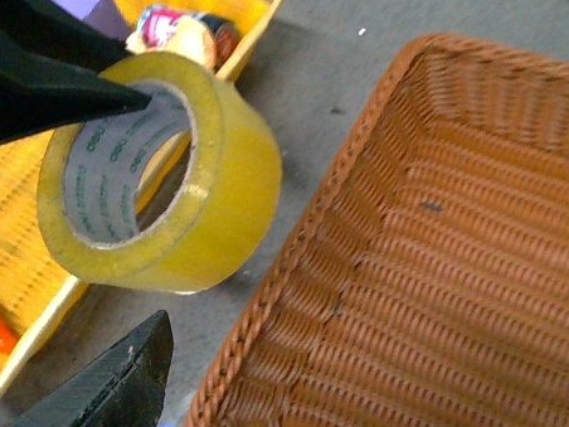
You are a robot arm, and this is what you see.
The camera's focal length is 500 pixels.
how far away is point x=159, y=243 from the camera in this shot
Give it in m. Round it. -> 0.21
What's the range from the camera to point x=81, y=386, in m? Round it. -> 0.08
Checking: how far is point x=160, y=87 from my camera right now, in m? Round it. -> 0.24
